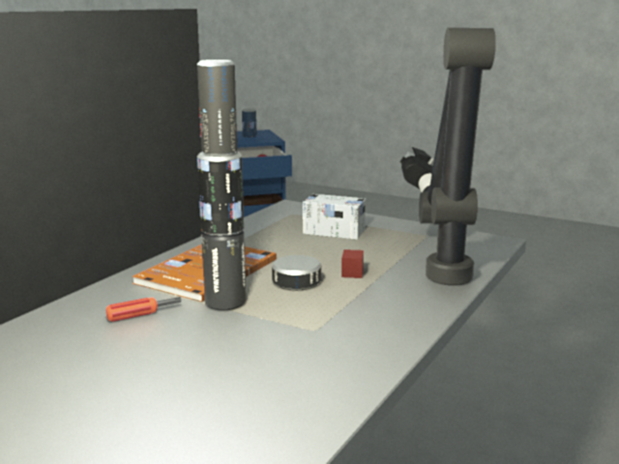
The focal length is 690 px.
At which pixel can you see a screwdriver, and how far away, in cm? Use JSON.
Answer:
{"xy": [136, 307], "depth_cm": 105.2}

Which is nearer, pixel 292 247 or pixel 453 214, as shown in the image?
pixel 453 214

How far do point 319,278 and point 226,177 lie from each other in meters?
0.265

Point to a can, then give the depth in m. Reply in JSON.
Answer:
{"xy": [296, 273], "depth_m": 1.144}

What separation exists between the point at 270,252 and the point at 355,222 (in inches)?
7.98

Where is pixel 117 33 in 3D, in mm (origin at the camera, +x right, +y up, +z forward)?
(-407, 422, 1469)

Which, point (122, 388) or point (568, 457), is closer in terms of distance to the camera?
point (122, 388)

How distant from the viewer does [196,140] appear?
68.99 inches

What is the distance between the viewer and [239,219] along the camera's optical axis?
1.047 m

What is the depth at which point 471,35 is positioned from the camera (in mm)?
1030

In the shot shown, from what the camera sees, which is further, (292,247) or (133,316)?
(292,247)

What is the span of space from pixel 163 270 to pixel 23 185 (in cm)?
35.5

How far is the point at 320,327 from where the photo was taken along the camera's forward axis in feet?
3.373

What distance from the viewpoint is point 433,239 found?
4.614 ft

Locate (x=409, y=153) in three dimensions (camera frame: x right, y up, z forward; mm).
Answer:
(227, 178, 1566)

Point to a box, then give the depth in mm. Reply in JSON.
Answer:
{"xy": [334, 216], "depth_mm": 1403}

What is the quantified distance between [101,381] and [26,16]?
2.460 feet

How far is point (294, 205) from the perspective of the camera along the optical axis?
163.6 cm

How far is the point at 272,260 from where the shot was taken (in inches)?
50.42

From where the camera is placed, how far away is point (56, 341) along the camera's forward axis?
0.986 metres
